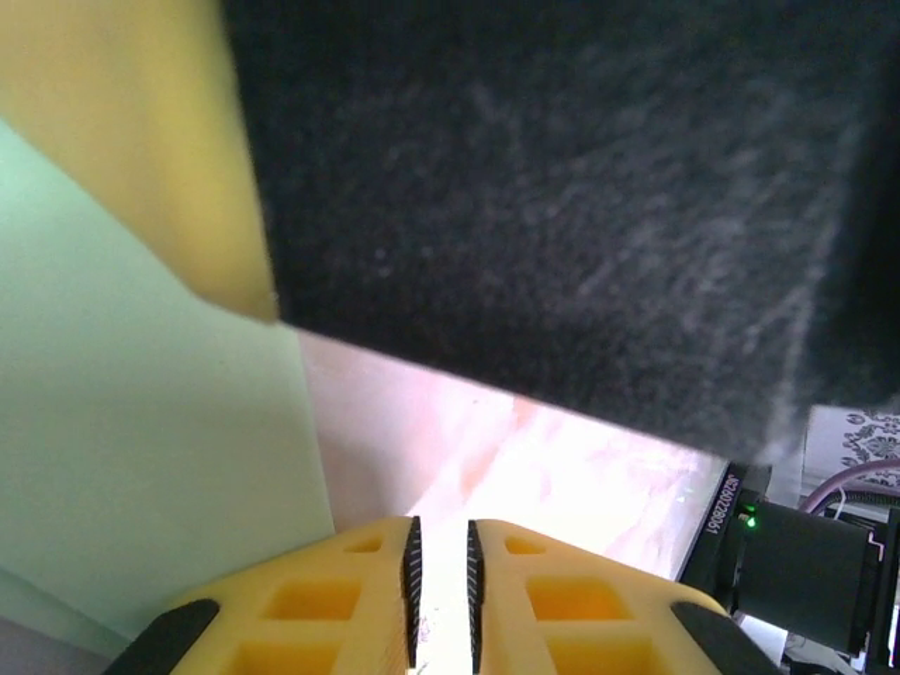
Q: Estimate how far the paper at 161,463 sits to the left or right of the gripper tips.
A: left: 34mm
